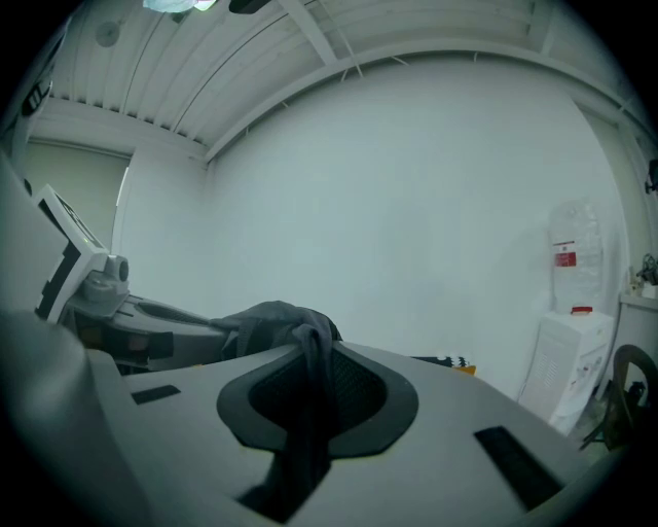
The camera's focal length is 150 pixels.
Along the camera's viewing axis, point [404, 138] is 73.3 cm out.
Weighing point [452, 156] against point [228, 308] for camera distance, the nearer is point [452, 156].
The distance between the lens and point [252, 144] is 129.6 cm.
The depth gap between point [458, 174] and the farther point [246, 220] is 61.7 cm.
